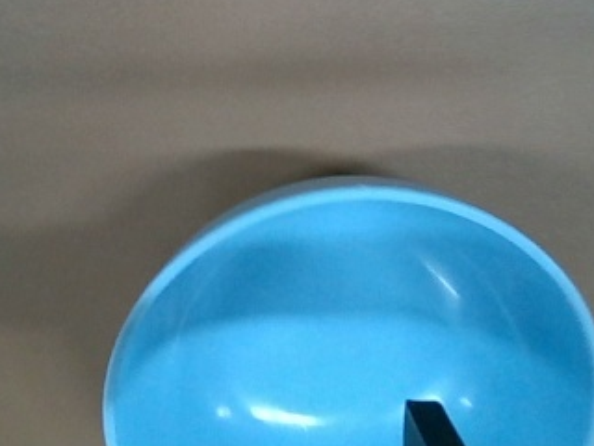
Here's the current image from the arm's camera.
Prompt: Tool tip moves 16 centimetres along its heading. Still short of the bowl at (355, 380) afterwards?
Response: Nope

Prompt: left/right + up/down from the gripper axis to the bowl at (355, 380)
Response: 4.9 centimetres to the right, 2.3 centimetres down

